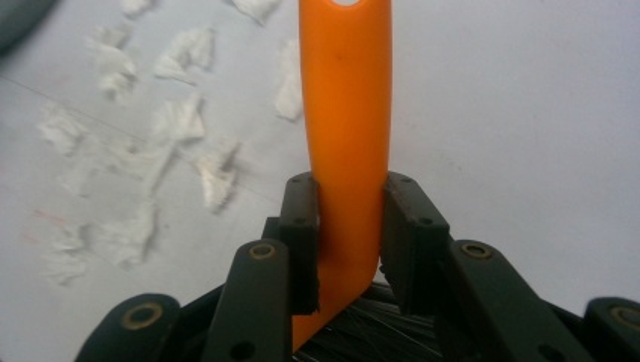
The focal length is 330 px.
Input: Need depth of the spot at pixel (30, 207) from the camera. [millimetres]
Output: I'd estimate 282 mm.
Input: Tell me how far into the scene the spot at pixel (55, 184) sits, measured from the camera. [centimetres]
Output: The camera is 27.9 cm from the spot at pixel (55, 184).
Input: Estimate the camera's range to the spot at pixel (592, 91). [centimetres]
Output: About 16.0 cm.
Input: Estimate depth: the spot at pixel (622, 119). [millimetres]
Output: 154 mm or so.
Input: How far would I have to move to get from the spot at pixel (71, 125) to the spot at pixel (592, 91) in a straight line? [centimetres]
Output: Roughly 37.6 cm in a straight line.
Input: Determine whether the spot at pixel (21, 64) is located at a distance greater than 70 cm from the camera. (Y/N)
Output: N
